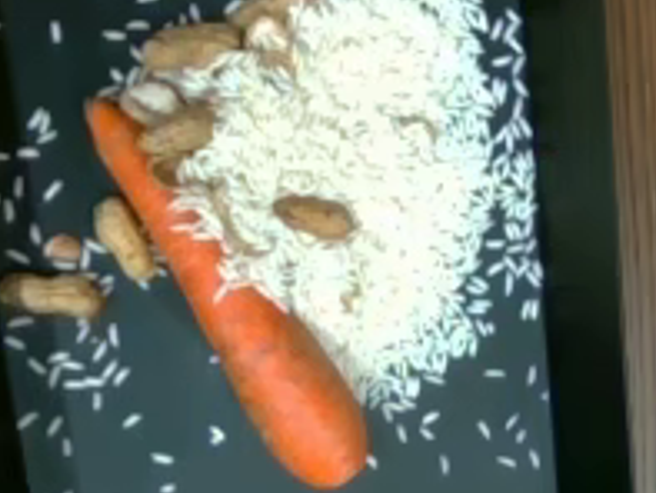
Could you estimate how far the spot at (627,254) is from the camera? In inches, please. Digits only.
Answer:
13.6
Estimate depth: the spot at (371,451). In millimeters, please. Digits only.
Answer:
335
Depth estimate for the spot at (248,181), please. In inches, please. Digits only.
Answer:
12.0
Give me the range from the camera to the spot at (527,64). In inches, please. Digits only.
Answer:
13.2
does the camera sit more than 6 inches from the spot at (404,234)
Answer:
Yes.
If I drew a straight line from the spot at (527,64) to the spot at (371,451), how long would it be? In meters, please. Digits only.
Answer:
0.128
